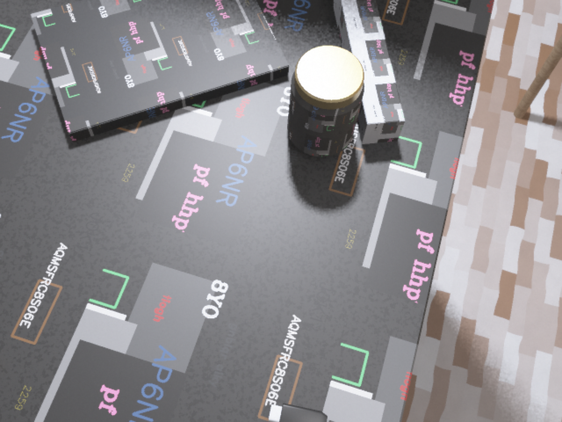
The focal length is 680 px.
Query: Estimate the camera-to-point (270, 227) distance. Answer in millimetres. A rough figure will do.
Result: Estimated at 673 millimetres.
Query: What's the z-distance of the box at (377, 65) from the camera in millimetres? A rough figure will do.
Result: Roughly 715 millimetres.
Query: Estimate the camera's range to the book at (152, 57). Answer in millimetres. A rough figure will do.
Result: Roughly 736 millimetres.
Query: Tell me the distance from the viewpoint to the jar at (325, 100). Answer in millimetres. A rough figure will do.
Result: The camera is 620 millimetres from the jar at (325, 100).
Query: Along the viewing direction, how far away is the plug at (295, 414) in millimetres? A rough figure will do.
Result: I'd say 584 millimetres.
